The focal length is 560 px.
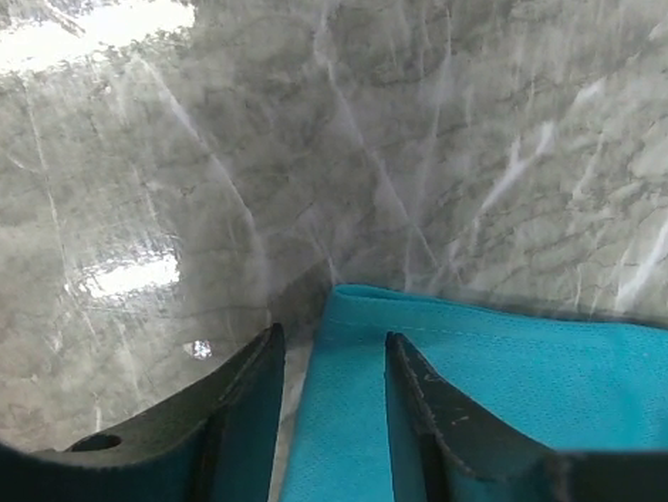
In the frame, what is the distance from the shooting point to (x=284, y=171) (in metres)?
0.133

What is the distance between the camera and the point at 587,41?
0.426ft

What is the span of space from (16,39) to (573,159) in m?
0.130

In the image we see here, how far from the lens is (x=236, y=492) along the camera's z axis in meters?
0.093

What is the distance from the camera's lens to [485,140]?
5.38 inches

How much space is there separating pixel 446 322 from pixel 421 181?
0.041m

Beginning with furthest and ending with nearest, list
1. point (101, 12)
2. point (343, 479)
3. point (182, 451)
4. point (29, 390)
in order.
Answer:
1. point (343, 479)
2. point (29, 390)
3. point (101, 12)
4. point (182, 451)

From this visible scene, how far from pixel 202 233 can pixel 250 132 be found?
2.8cm

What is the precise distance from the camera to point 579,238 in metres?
0.152

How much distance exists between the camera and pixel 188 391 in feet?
0.328

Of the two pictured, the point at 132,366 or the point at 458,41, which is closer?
the point at 458,41

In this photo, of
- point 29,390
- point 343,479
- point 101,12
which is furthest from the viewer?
point 343,479

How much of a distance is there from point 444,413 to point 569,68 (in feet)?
0.298

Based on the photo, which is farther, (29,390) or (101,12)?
(29,390)

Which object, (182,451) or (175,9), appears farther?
(175,9)

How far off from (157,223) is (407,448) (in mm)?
80

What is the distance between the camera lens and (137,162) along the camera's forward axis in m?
0.128

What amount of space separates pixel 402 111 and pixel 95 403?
113 millimetres

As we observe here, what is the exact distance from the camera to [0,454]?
39mm

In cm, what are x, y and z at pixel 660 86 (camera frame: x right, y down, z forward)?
(8.2, -4.1, 13.7)

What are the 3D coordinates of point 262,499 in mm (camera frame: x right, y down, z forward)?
(-15, 53, 116)

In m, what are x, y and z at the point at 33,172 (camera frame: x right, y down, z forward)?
(-0.067, -0.017, 0.126)

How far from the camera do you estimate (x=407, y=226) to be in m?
0.143
